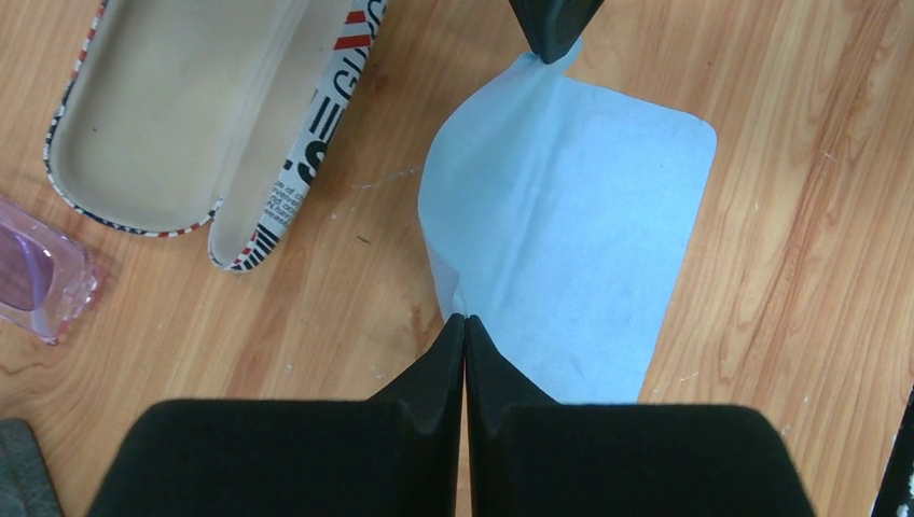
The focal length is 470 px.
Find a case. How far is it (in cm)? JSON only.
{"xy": [207, 94], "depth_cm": 20.1}
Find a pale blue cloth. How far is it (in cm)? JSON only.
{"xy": [569, 166], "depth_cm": 20.5}
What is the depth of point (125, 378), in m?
0.203
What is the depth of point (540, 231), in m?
0.203
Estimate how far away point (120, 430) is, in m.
0.202
